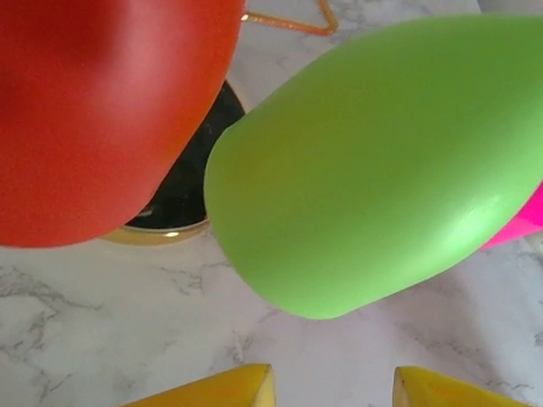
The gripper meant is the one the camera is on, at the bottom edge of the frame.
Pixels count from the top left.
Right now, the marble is 21.3 centimetres from the gripper tips.
